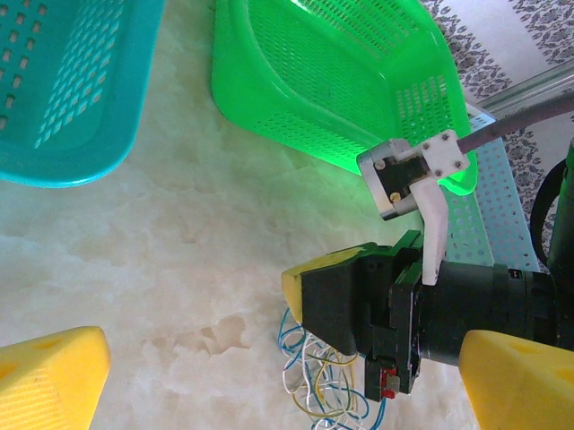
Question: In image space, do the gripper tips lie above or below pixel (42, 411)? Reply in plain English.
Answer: The gripper tips appear above pixel (42, 411) in the photo.

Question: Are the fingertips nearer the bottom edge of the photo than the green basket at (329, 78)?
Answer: Yes.

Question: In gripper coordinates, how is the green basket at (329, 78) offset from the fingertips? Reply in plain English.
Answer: Go 58 millimeters to the right, 35 millimeters up and 414 millimeters forward.

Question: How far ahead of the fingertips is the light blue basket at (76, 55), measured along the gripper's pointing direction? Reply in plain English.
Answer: The light blue basket at (76, 55) is 157 millimeters ahead.

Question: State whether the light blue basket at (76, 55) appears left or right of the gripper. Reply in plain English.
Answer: Looks like left.

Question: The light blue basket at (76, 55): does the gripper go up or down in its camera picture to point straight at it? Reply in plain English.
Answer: Move up in the image.

